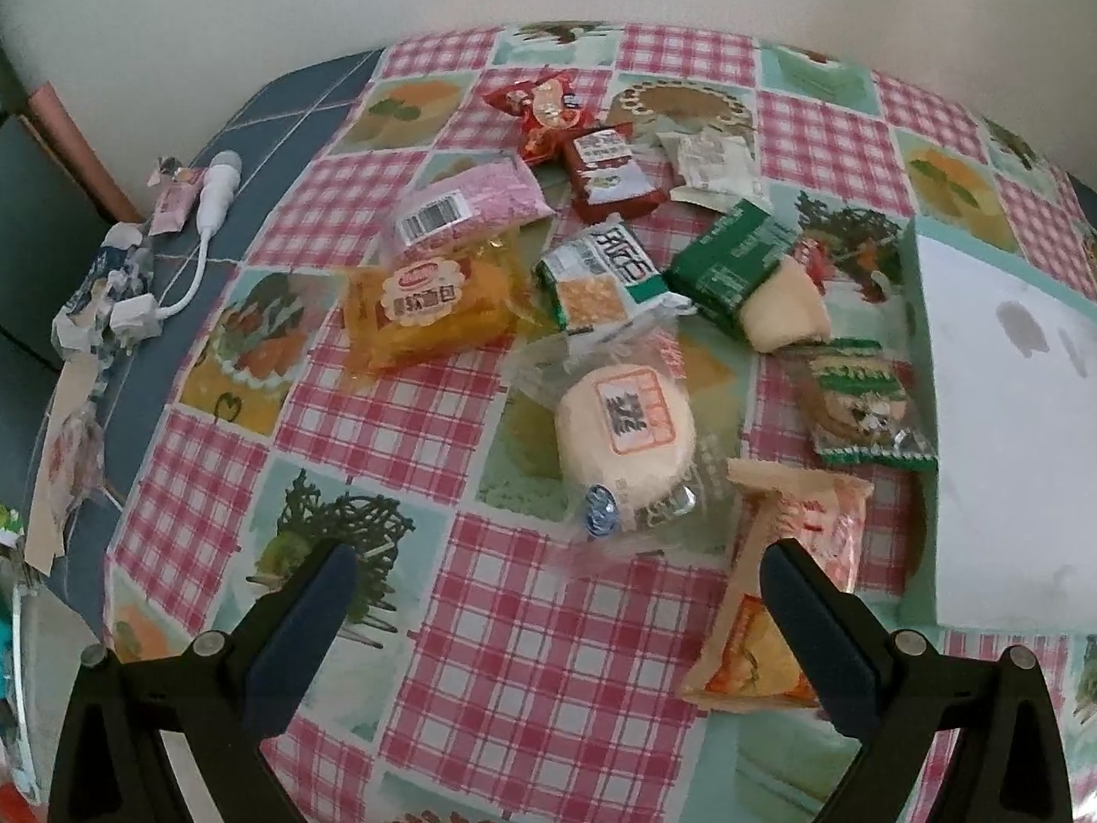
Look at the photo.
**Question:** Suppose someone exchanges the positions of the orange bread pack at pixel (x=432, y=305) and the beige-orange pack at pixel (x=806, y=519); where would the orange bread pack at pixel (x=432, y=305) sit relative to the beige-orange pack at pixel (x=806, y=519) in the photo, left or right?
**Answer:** Right

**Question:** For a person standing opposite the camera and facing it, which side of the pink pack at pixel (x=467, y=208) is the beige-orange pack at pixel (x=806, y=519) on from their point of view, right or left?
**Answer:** Left

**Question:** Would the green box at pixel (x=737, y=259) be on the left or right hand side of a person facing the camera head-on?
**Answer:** Left

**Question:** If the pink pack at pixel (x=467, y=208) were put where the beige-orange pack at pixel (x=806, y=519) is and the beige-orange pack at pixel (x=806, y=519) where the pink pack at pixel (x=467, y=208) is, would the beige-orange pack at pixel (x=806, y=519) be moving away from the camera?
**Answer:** Yes

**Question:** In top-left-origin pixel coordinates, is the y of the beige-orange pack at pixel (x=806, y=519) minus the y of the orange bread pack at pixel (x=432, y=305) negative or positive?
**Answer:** Positive

